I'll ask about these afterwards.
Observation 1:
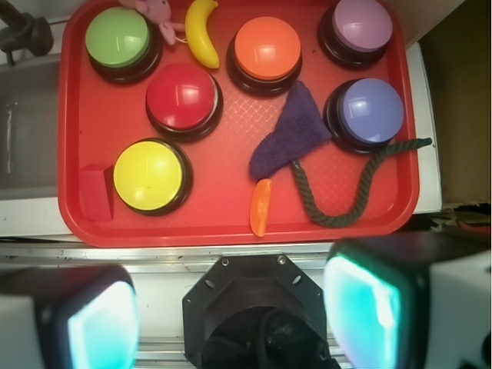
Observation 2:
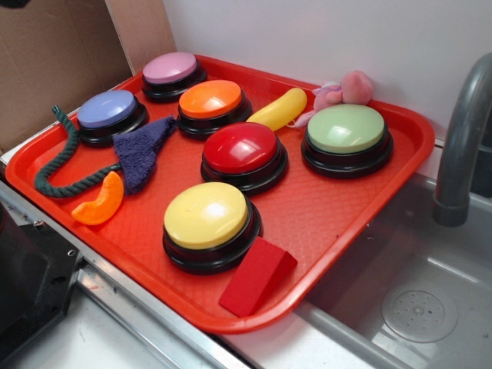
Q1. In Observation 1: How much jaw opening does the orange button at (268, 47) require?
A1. About 2.8 inches, judging by the image.

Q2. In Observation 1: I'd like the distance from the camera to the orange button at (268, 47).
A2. Looks like 10.2 inches.

